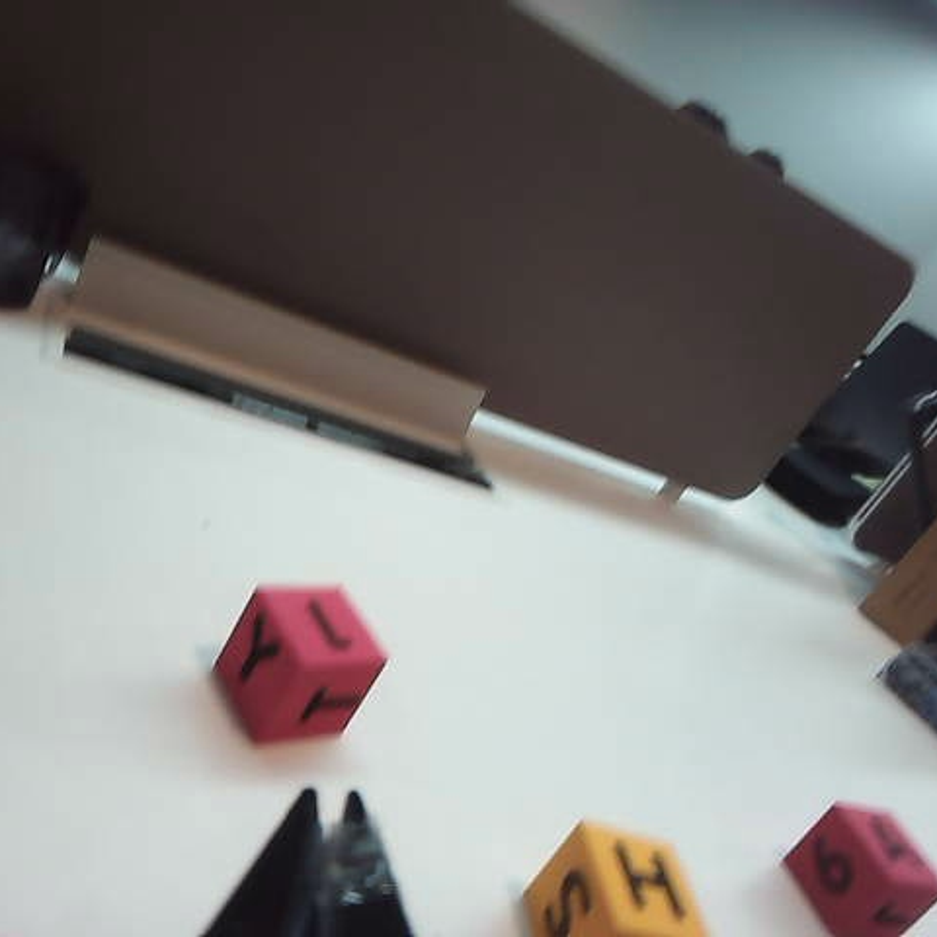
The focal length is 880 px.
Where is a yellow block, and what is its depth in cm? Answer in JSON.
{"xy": [613, 883], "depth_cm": 36.3}
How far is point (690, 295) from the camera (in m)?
0.895
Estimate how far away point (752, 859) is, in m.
0.518
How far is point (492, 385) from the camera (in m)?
0.896
